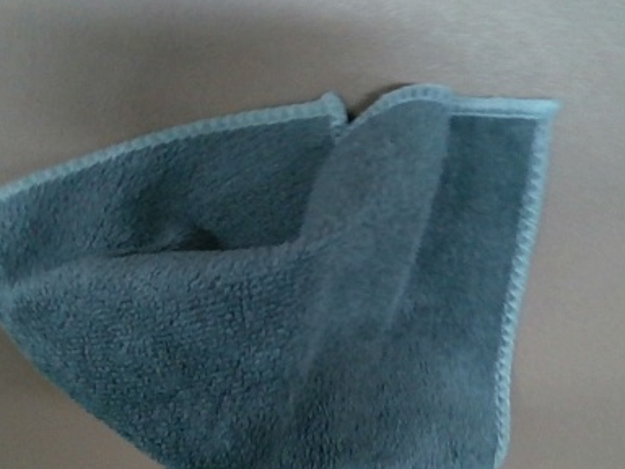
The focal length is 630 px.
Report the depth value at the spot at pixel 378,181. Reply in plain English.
The camera is separated from the spot at pixel 378,181 by 175 millimeters.

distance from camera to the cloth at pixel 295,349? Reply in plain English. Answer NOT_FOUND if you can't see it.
The distance between the lens and the cloth at pixel 295,349 is 174 millimeters.

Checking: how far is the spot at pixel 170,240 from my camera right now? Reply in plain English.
The depth at the spot at pixel 170,240 is 209 millimeters.

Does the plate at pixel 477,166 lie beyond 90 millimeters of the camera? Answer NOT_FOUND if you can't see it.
NOT_FOUND

